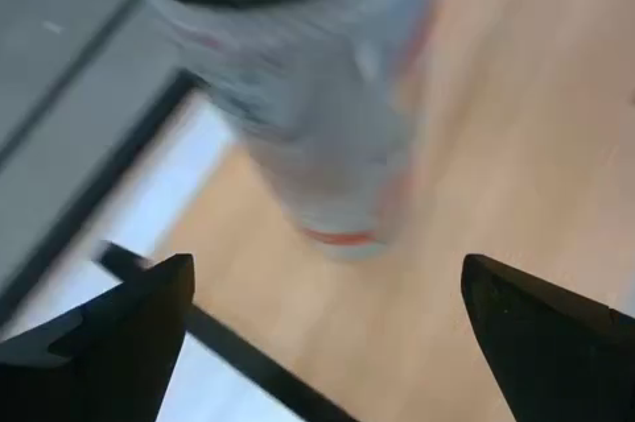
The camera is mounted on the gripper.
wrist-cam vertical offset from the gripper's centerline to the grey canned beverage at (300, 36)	6 centimeters up.
